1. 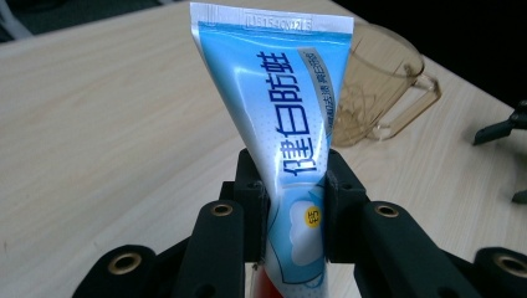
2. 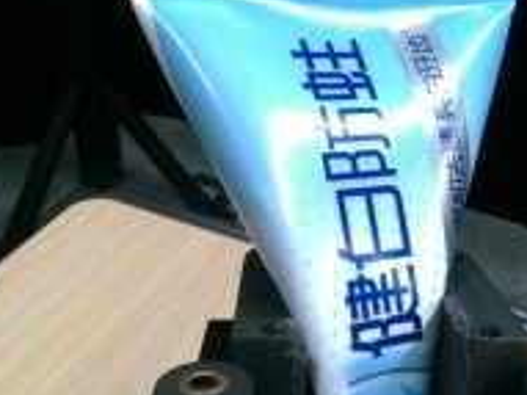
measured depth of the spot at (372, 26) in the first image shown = 0.263 m
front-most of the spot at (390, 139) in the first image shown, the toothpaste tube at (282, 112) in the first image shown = The toothpaste tube at (282, 112) in the first image shown
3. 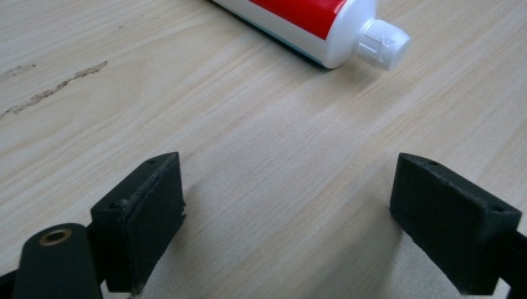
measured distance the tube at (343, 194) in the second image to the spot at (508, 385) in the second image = 0.033 m
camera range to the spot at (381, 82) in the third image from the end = 0.222 m
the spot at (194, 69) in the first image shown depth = 0.312 m
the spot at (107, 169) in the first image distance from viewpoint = 0.218 m
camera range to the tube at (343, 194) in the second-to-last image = 0.084 m
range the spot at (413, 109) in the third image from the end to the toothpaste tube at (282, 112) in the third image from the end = 0.238 m
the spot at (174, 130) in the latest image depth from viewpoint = 0.123 m
